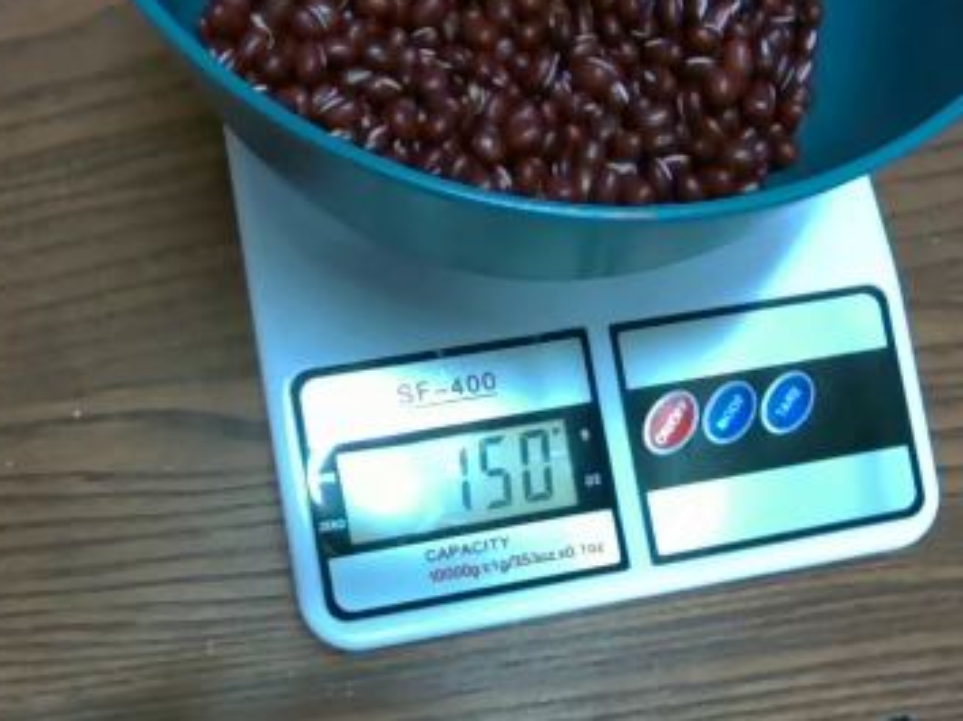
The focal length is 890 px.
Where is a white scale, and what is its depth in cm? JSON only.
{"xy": [583, 444], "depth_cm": 20.1}
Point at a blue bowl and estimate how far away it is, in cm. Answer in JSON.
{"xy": [920, 39], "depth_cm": 16.0}
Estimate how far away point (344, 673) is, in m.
0.206
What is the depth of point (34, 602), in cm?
20.3
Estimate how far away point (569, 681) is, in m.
0.209
